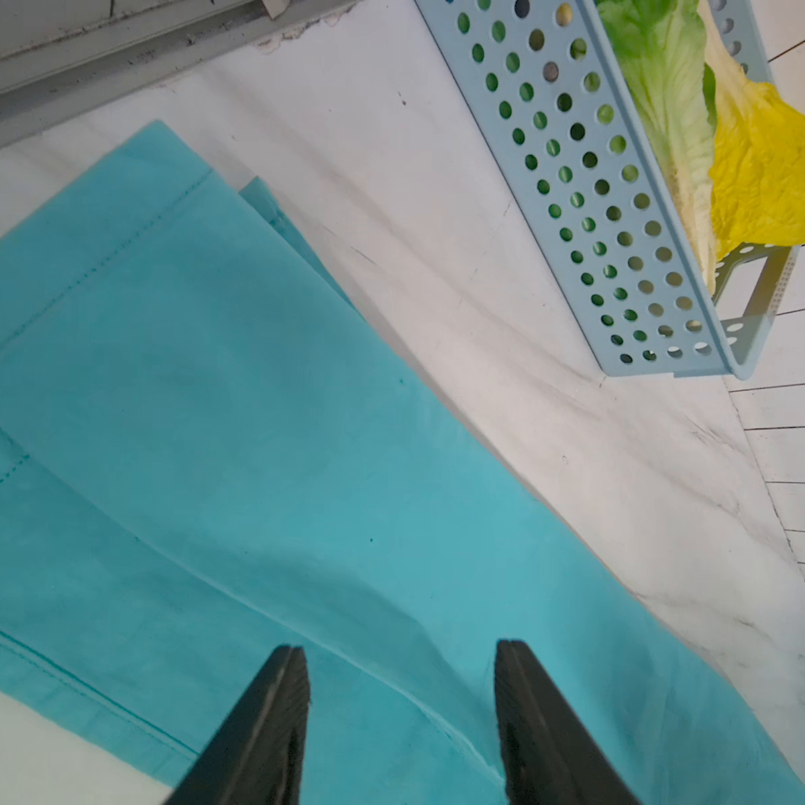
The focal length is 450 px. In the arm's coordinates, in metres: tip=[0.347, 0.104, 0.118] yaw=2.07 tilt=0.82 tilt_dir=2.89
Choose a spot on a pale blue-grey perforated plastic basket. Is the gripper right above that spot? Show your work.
Pale blue-grey perforated plastic basket: pixel (534, 68)
Spot straight below the gripper: (244, 569)
Error right in the picture ≈ 0.126 m
Error up in the picture ≈ 0.219 m
Picture right, in the arm's axes = (cos(yaw), sin(yaw)) = (cos(2.07), sin(2.07)) = (-0.479, 0.878)
Picture up, in the arm's axes = (-sin(yaw), cos(yaw)) = (-0.878, -0.479)
Move = error right × picture right + error up × picture up = 0.126 × (-0.479, 0.878) + 0.219 × (-0.878, -0.479) = (-0.253, 0.006) m
Target = tip + move = (0.347, 0.104) + (-0.253, 0.006) = (0.094, 0.110) m
Length of the move = √((-0.253)² + 0.006²) = 0.253 m
Lined up (within 0.02 m)? 0.253 ≥ 0.02, so no
